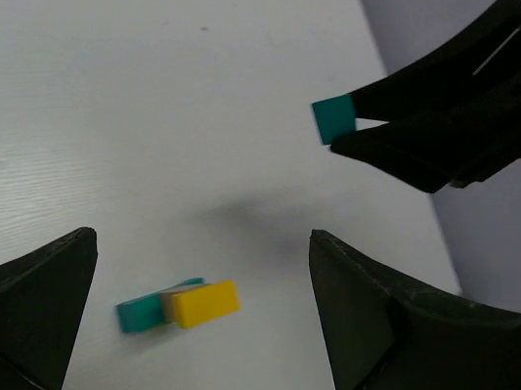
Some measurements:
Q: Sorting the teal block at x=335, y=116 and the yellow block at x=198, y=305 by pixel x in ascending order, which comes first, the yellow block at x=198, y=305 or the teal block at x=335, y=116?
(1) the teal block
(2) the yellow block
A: 2
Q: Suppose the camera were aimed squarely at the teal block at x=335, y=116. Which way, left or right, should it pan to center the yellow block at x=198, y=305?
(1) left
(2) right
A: 1
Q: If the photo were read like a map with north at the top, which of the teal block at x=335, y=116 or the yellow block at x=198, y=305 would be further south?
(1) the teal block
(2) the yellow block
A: 2
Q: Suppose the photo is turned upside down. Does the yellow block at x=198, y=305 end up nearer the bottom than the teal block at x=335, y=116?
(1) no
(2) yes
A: 1
